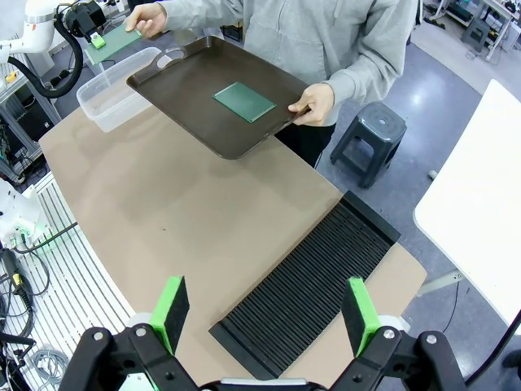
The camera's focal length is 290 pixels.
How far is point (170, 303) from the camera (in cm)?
11.2
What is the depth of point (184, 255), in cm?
68.8
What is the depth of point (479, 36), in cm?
264.5
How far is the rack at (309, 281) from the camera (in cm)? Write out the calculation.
True size ≈ 18.0 cm
Edges: (282, 260), (336, 315)
Apparent size = sqrt((336 - 282)^2 + (315 - 260)^2) = 77 px
Distance from the camera = focal length * true size / apparent size = 290 * 18.0 / 77 = 67.8 cm
